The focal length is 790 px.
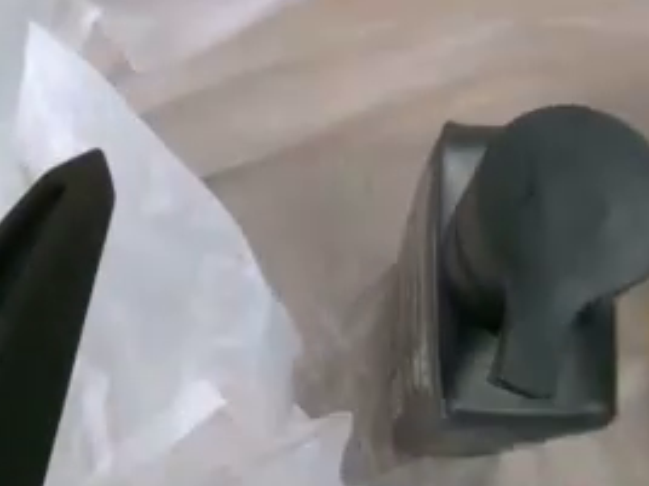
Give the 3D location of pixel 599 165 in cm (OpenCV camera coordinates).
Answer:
(3.5, -1.0, 10.0)

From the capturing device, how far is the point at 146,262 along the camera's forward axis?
16.5cm

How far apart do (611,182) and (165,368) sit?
97 mm

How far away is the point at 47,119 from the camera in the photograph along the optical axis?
169 mm

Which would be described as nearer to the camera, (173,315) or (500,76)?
(173,315)

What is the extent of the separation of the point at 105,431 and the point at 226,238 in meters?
0.045

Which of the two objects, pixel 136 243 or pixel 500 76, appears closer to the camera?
pixel 136 243

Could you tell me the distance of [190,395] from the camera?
0.515ft

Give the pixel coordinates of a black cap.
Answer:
(555, 240)

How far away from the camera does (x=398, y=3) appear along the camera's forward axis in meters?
0.189

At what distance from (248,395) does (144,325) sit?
0.026 metres

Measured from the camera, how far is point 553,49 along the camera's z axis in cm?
20.3

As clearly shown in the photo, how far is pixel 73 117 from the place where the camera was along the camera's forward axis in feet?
0.552

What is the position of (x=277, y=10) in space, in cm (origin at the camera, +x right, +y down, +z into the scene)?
(-1.1, -5.3, 18.0)

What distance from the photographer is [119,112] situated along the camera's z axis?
16.9 centimetres

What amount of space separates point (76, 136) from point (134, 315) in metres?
0.040

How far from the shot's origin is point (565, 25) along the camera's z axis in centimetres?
20.0
